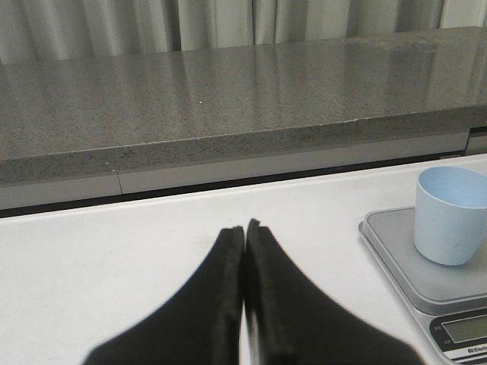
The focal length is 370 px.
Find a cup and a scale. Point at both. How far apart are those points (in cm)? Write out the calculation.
Cup: pixel (450, 212), depth ≈ 34.6 cm
Scale: pixel (445, 296), depth ≈ 35.8 cm
Offset in the image plane ≈ 8.2 cm
Depth offset = 35.8 - 34.6 = 1.2 cm
Total distance = sqrt(offset in the image plane^2 + depth offset^2) = sqrt(8.2^2 + 1.2^2) = 8.3 cm
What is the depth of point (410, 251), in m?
0.410
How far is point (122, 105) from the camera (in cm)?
68.8
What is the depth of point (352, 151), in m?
0.624
